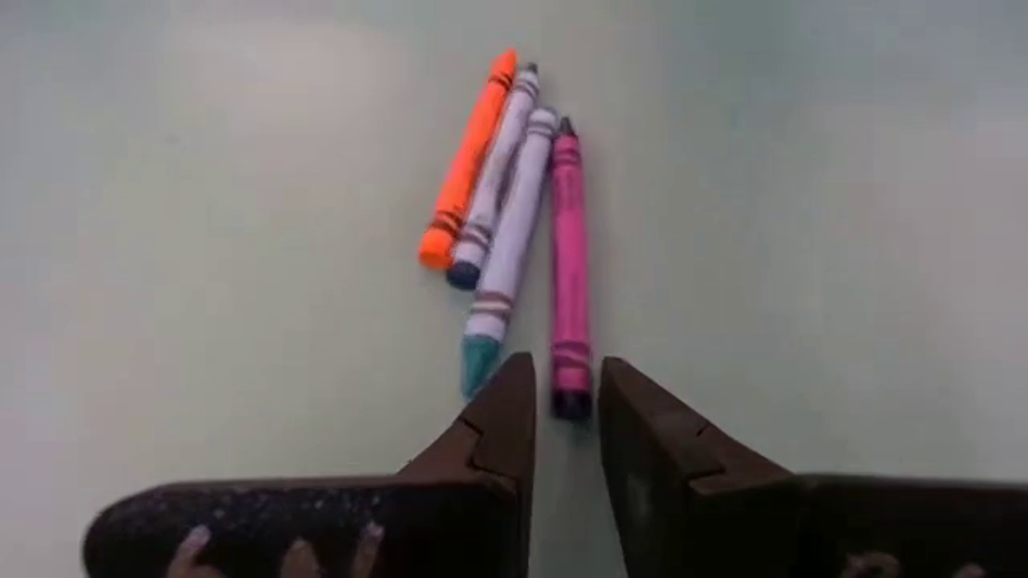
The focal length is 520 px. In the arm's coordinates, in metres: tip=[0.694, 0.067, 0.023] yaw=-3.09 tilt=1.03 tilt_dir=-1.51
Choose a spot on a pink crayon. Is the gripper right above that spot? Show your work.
Pink crayon: at (566, 265)
Going straight down, the gripper lands at: (572, 383)
Offset right in the picture ≈ -0.001 m
Offset up in the picture ≈ 0.023 m
Picture right, in the arm's axes = (cos(yaw), sin(yaw)) = (cos(-3.09), sin(-3.09)) = (-0.999, -0.052)
Picture up, in the arm's axes = (-sin(yaw), cos(yaw)) = (0.052, -0.999)
Move = offset right * picture right + offset up * picture up = -0.001 * (-0.999, -0.052) + 0.023 * (0.052, -0.999) = (0.002, -0.023) m
Target = tip + move = (0.694, 0.067) + (0.002, -0.023) = (0.696, 0.044) m
Distance to move = sqrt(0.002^2 + (-0.023)^2) = 0.023 m
Lined up (within 0.02 m)? 0.023 >= 0.02, so no
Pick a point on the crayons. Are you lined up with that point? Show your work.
Crayons: at (511, 227)
Going straight down, the gripper lands at: (572, 383)
Offset right in the picture ≈ -0.013 m
Offset up in the picture ≈ 0.034 m
Picture right, in the arm's axes = (cos(yaw), sin(yaw)) = (cos(-3.09), sin(-3.09)) = (-0.999, -0.052)
Picture up, in the arm's axes = (-sin(yaw), cos(yaw)) = (0.052, -0.999)
Move = offset right * picture right + offset up * picture up = -0.013 * (-0.999, -0.052) + 0.034 * (0.052, -0.999) = (0.015, -0.033) m
Target = tip + move = (0.694, 0.067) + (0.015, -0.033) = (0.709, 0.034) m
Distance to move = sqrt(0.015^2 + (-0.033)^2) = 0.036 m
Lined up (within 0.02 m)? 0.036 >= 0.02, so no
